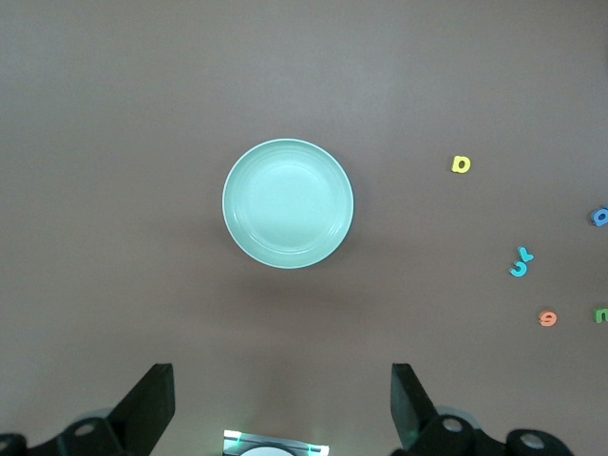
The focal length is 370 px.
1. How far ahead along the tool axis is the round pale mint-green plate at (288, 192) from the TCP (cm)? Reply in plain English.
Depth-wise, along the approach, the round pale mint-green plate at (288, 192) lies in front of the fingers by 41.2 centimetres.
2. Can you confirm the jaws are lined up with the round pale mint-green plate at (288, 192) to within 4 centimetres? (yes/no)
no
